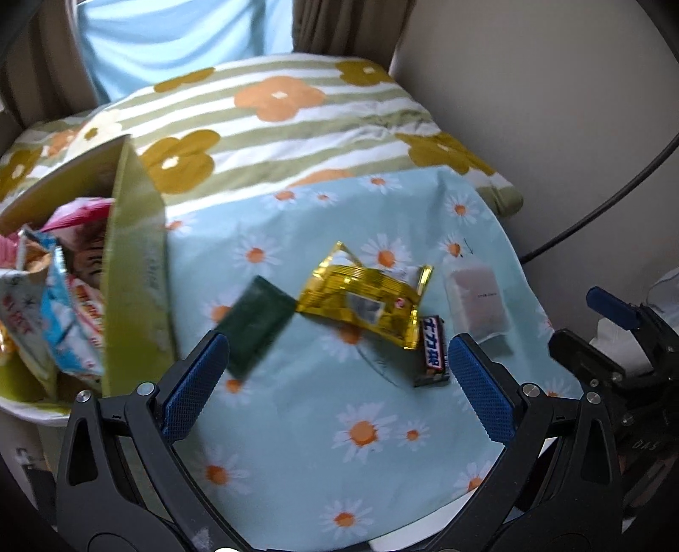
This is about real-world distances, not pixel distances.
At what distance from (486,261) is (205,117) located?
2.661 feet

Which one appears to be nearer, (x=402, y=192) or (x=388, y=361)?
(x=388, y=361)

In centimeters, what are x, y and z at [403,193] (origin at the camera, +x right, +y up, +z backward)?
(9.0, 9.2, -34.8)

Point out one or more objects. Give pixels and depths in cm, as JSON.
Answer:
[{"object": "daisy-print cloth", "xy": [340, 446], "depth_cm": 20.0}, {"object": "dark green packet", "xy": [255, 325], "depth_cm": 23.6}, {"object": "gold wrapper", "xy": [365, 306], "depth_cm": 23.0}, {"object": "chocolate bar", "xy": [434, 350], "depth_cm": 23.8}]

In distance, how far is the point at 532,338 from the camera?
0.24 m

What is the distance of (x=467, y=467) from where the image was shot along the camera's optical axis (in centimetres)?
19.2

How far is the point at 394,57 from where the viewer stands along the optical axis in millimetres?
1011

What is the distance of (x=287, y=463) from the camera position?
185mm

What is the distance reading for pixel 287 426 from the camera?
203 mm

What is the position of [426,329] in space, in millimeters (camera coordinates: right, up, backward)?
(89, -71, -248)

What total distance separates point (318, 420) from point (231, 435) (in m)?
0.09

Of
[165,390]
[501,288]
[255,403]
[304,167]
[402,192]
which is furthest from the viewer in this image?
[304,167]

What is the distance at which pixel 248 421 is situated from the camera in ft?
0.66

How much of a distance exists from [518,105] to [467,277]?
679mm

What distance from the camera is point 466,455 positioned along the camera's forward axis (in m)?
0.20

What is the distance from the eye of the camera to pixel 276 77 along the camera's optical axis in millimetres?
753

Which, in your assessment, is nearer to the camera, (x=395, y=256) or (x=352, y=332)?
(x=352, y=332)

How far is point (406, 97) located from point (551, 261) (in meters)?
0.72
